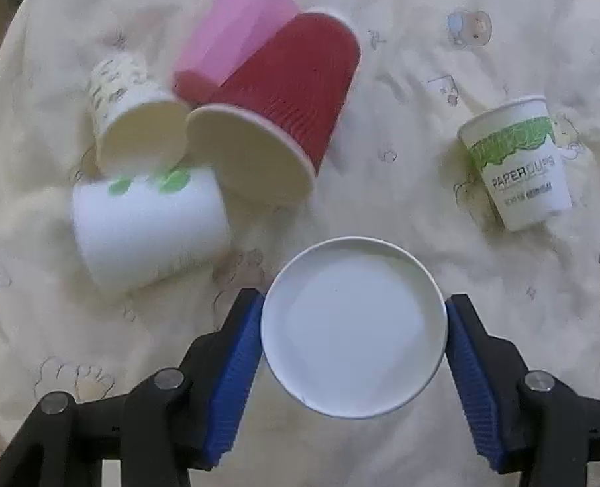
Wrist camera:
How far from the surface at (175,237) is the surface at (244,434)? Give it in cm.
Around 11.8 cm
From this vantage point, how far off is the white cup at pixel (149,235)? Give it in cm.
Around 20.5 cm
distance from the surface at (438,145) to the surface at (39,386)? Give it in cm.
Around 32.2 cm
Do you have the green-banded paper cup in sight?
Yes
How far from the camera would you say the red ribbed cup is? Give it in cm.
Around 20.3 cm
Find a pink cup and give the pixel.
(235,30)
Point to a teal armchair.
No teal armchair in view
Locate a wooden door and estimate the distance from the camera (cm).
Not in this picture
